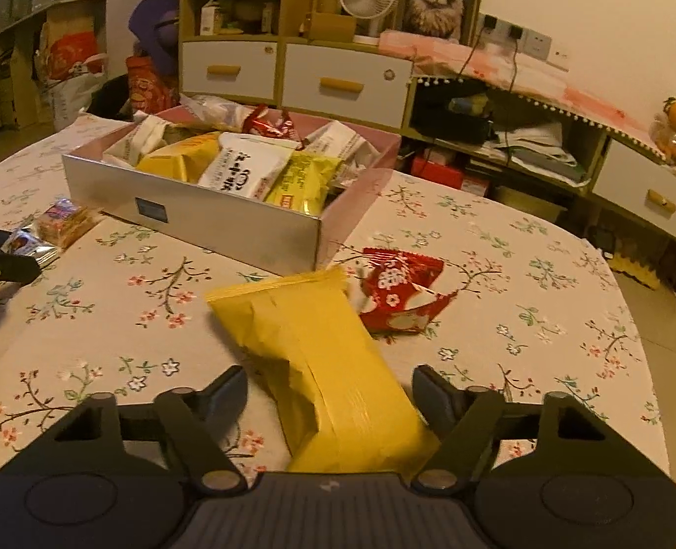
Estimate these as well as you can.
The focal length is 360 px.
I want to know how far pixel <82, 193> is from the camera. 10 in
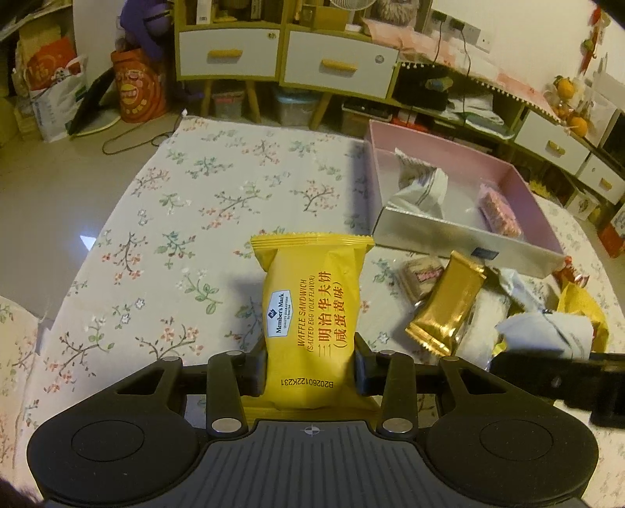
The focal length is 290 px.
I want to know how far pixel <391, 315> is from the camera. 9 in
